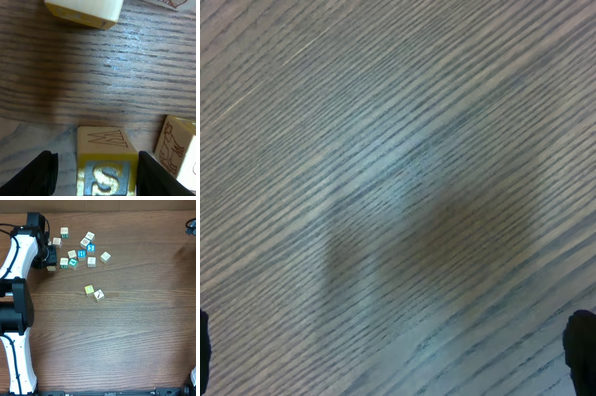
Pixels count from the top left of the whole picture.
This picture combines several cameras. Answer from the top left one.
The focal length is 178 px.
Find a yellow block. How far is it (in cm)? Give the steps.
Location: (103, 143)
Endpoints: (77, 161), (138, 161)
Size in the image = 138 - 77 = 61 px
Physical size ≈ 2.9 cm
Depth = focal length * physical size / size in the image = 178 * 2.9 / 61 = 8.5 cm
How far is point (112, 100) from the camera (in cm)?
11.1
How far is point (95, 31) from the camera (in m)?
0.10
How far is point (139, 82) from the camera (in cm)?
10.9
